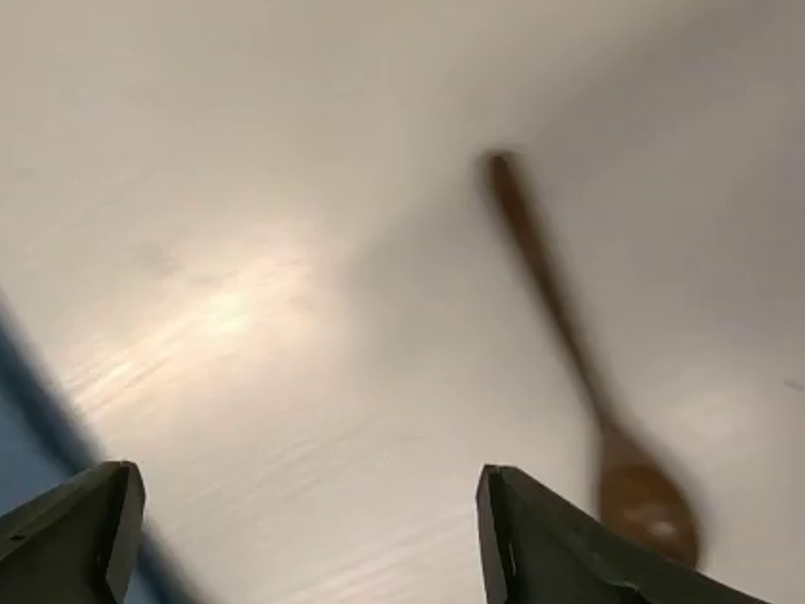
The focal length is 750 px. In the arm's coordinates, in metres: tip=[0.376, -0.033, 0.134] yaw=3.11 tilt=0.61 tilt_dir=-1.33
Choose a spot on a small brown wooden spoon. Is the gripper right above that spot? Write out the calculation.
Small brown wooden spoon: at (643, 505)
Where the gripper would land: (386, 346)
Offset right in the picture ≈ 0.092 m
Offset up in the picture ≈ -0.053 m
Picture right, in the arm's axes = (cos(yaw), sin(yaw)) = (cos(3.11), sin(3.11)) = (-1.000, 0.032)
Picture up, in the arm's axes = (-sin(yaw), cos(yaw)) = (-0.032, -1.000)
Move = offset right × picture right + offset up × picture up = 0.092 × (-1.000, 0.032) + (-0.053) × (-0.032, -1.000) = (-0.090, 0.056) m
Target = tip + move = (0.376, -0.033) + (-0.090, 0.056) = (0.286, 0.023) m
Distance to move = √((-0.090)² + 0.056²) = 0.106 m
Lined up (within 0.02 m)? 0.106 ≥ 0.02, so no
